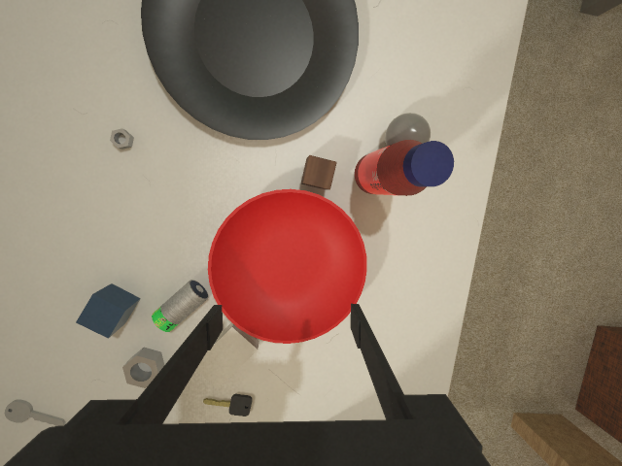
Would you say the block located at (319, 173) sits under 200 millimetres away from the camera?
No
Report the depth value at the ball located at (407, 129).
273 millimetres
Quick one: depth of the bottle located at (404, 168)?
206 millimetres
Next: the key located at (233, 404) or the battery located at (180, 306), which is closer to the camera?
The battery
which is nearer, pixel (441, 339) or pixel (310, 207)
Pixel (310, 207)
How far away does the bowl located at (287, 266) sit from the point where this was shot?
316 millimetres
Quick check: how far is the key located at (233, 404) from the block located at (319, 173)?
271 millimetres
